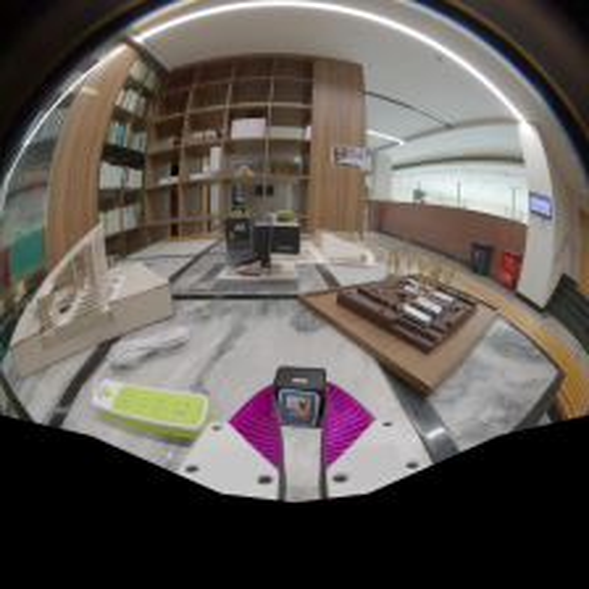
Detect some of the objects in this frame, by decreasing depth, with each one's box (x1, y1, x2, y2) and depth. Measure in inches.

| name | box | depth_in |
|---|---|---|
| black trash bin | [471, 242, 494, 276] | 133.1 |
| white box | [231, 118, 266, 139] | 90.9 |
| white architectural model | [316, 229, 373, 266] | 46.8 |
| brown architectural model | [337, 271, 476, 352] | 19.9 |
| white cable | [92, 326, 189, 392] | 12.7 |
| green and white power strip | [92, 379, 216, 439] | 9.1 |

